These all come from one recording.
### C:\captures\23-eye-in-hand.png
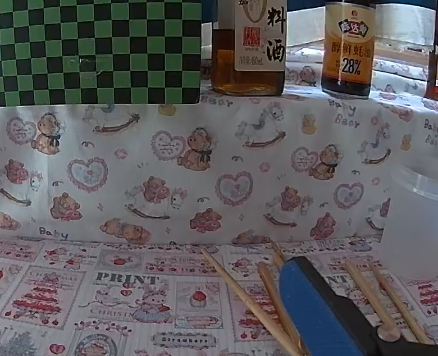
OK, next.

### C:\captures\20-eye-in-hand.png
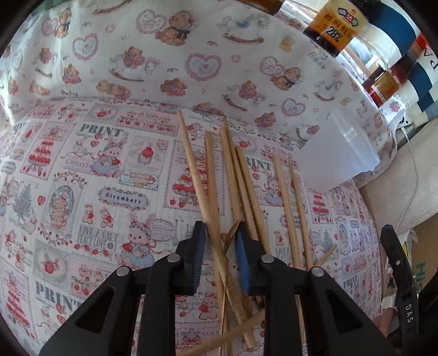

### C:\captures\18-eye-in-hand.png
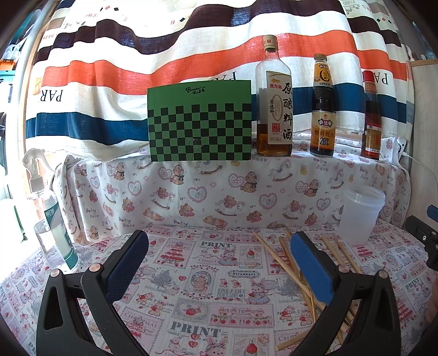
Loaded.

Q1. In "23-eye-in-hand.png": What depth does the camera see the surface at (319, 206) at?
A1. The depth of the surface at (319, 206) is 35.2 cm.

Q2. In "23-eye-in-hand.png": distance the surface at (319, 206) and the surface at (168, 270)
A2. distance from the surface at (319, 206) to the surface at (168, 270) is roughly 16.7 cm

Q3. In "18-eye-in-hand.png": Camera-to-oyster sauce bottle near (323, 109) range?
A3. The camera depth at the oyster sauce bottle near (323, 109) is 28.2 cm.

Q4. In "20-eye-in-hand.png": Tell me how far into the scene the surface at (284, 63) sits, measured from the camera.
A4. From where the picture was taken, the surface at (284, 63) is about 13.8 cm away.

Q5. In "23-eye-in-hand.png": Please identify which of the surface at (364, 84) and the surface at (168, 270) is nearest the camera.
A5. Measured from the camera, the closer of the surface at (364, 84) and the surface at (168, 270) is the surface at (168, 270).

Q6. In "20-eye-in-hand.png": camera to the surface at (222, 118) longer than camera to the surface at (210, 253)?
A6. Yes

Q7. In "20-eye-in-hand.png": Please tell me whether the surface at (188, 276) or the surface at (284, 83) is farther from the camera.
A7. Between the surface at (188, 276) and the surface at (284, 83), the object deeper in the scene is the surface at (284, 83).

